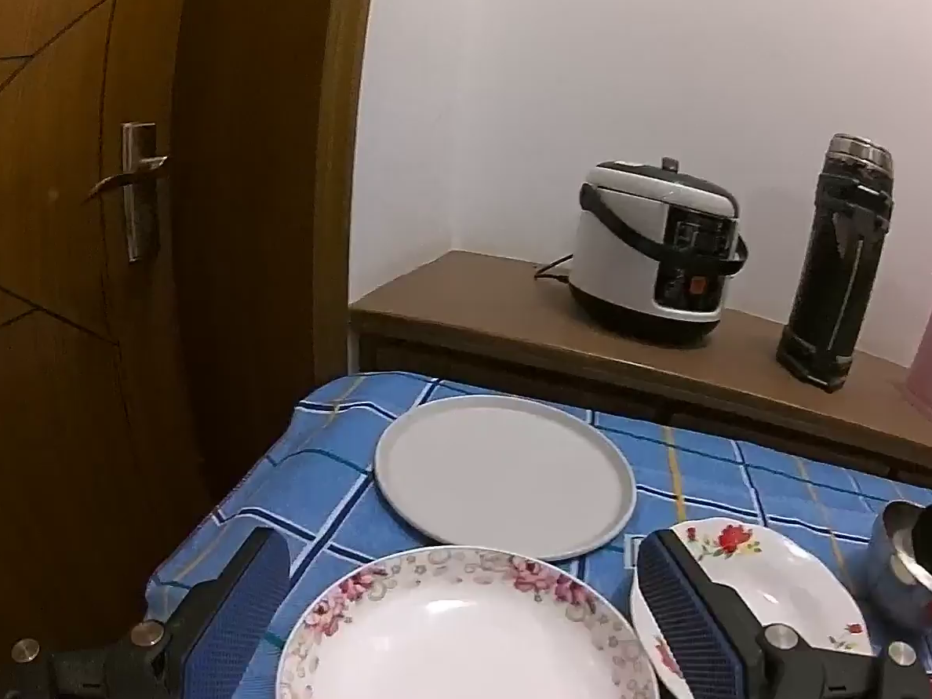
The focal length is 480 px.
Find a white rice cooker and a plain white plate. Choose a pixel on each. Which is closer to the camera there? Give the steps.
White rice cooker: at (658, 248), depth ≈ 47.6 cm
Plain white plate: at (493, 471), depth ≈ 37.3 cm
Compare the depths: 37.3 < 47.6
Answer: plain white plate
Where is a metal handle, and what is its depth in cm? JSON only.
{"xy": [143, 166], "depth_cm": 37.6}
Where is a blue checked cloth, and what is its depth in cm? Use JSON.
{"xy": [314, 489], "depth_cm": 32.7}
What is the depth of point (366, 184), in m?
0.498
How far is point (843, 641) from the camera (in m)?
0.205
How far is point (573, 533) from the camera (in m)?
0.320
